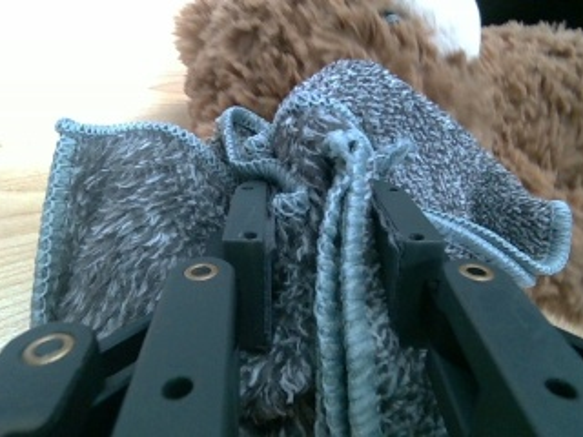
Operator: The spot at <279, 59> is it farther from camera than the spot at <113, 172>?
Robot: Yes.
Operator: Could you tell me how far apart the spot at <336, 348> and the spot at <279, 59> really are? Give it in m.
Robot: 0.126
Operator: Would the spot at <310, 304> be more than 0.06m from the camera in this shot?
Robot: Yes.
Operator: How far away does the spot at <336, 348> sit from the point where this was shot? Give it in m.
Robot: 0.082
